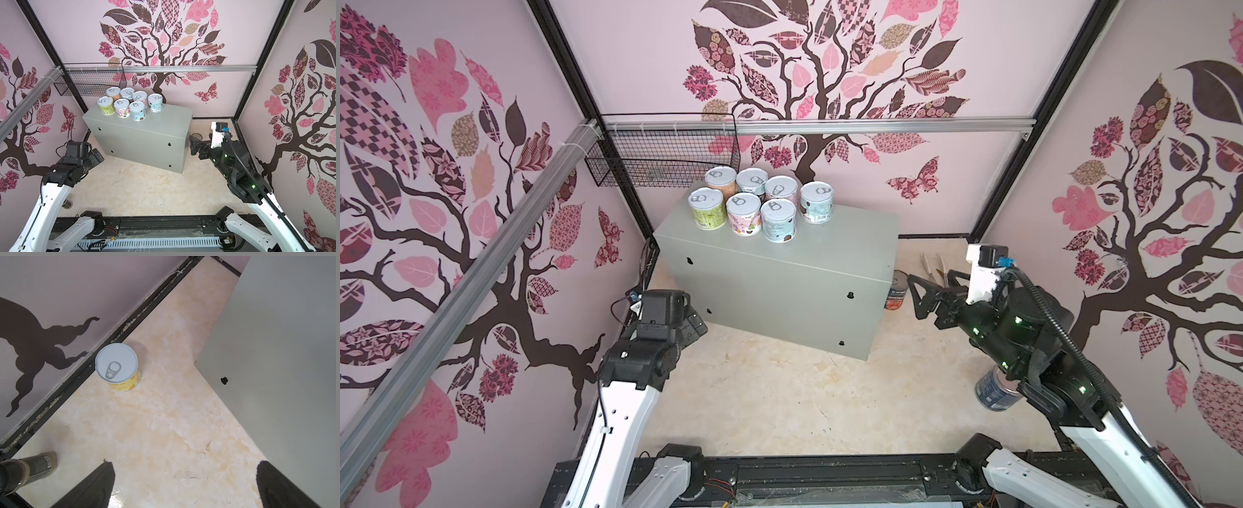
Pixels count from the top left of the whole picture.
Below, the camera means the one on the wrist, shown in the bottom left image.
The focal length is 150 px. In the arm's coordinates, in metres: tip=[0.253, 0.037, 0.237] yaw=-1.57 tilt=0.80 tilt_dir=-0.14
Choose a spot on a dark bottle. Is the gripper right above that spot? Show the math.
Dark bottle: at (23, 471)
Where the gripper would land: (166, 450)
Error right in the image ≈ -0.194 m
Error up in the image ≈ -0.018 m
Image right, in the arm's axes = (cos(yaw), sin(yaw)) = (cos(-1.57), sin(-1.57)) = (0.001, -1.000)
Image up, in the arm's axes = (-sin(yaw), cos(yaw)) = (1.000, 0.001)
Move = error right × image right + error up × image up = -0.194 × (0.001, -1.000) + (-0.018) × (1.000, 0.001) = (-0.018, 0.194) m
New position = tip + move = (0.253, 0.037) + (-0.018, 0.194) = (0.235, 0.231) m
Length of the move = √((-0.018)² + 0.194²) = 0.195 m
Lined up (within 0.02 m)? 0.195 ≥ 0.02, so no
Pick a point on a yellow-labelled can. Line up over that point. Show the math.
Yellow-labelled can: at (118, 367)
Where the gripper would land: (166, 450)
Error right in the image ≈ -0.095 m
Error up in the image ≈ 0.138 m
Image right, in the arm's axes = (cos(yaw), sin(yaw)) = (cos(-1.57), sin(-1.57)) = (0.001, -1.000)
Image up, in the arm's axes = (-sin(yaw), cos(yaw)) = (1.000, 0.001)
Move = error right × image right + error up × image up = -0.095 × (0.001, -1.000) + 0.138 × (1.000, 0.001) = (0.138, 0.095) m
New position = tip + move = (0.253, 0.037) + (0.138, 0.095) = (0.391, 0.132) m
Length of the move = √(0.138² + 0.095²) = 0.168 m
Lined up already (within 0.02 m)? 0.168 ≥ 0.02, so no
